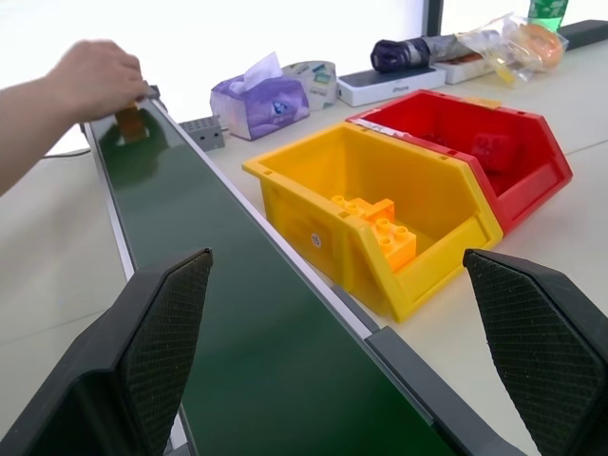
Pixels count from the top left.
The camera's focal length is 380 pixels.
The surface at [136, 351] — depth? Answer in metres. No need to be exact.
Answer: Around 0.06 m.
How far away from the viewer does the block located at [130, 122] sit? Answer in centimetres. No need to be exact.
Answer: Roughly 45 cm.
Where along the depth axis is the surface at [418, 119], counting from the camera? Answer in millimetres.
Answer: About 412 mm.
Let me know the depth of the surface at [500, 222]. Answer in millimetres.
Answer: It's 274 mm away.
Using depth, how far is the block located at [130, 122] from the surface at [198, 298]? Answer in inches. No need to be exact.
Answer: ~17 in
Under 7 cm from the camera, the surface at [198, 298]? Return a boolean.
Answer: false
